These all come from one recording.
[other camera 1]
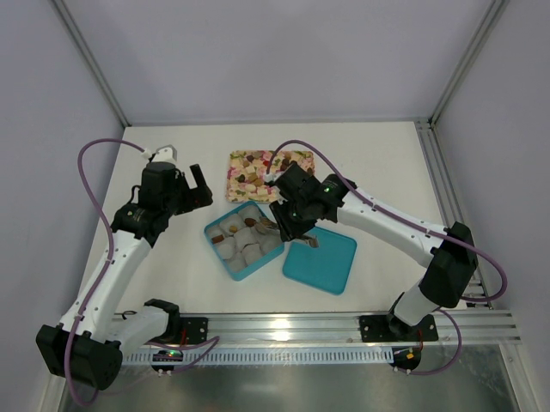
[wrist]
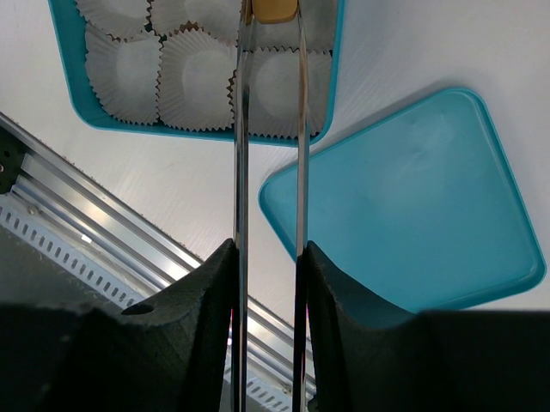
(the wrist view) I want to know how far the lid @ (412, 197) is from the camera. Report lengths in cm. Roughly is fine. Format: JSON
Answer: {"answer_cm": 27}
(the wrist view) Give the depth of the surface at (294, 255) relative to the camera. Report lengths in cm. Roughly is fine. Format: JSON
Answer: {"answer_cm": 31}
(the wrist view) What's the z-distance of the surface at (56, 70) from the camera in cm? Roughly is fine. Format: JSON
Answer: {"answer_cm": 29}
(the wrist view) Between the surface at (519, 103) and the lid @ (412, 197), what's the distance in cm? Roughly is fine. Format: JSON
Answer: {"answer_cm": 10}
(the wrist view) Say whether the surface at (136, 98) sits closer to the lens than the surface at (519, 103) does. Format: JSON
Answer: {"answer": false}
